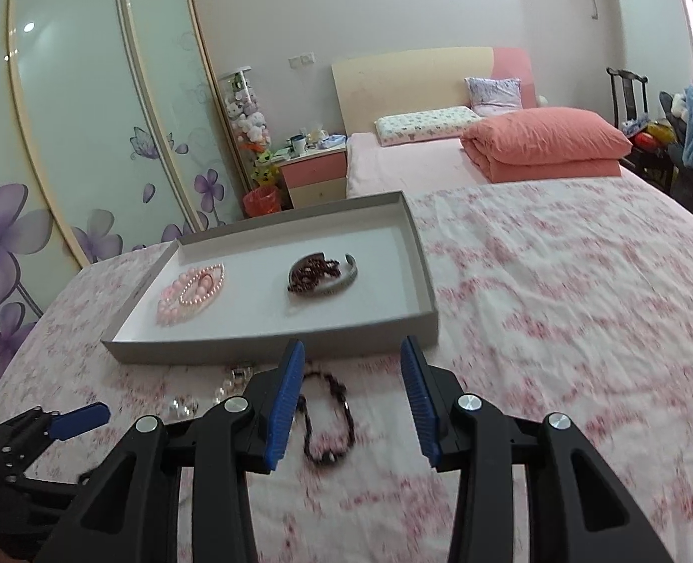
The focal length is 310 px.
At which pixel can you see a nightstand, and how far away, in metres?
(311, 178), 1.947 metres

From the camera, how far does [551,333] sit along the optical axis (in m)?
0.186

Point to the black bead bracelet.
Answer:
[329,418]

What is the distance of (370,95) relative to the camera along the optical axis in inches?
71.96

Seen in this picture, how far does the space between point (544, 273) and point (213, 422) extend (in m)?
0.271

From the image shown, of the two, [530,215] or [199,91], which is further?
[199,91]

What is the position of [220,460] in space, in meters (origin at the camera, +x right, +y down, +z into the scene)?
(-0.029, 0.042, 0.058)

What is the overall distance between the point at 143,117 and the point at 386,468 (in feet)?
5.698

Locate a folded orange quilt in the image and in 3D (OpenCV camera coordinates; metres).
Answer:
(543, 143), at (0.725, -0.498, 0.878)

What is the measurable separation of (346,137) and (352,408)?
207.8 centimetres

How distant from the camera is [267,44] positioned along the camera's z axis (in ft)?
5.425

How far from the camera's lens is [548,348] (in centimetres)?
17.8

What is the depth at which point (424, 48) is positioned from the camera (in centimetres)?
164.2

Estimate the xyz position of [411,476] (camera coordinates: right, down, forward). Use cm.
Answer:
(3.5, 10.7, 14.1)

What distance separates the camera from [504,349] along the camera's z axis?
0.190 m

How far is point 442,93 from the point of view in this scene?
177.3 cm

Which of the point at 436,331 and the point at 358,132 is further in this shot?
the point at 358,132

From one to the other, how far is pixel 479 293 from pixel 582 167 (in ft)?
3.747

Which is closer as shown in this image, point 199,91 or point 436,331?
point 436,331

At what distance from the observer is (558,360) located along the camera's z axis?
168 mm
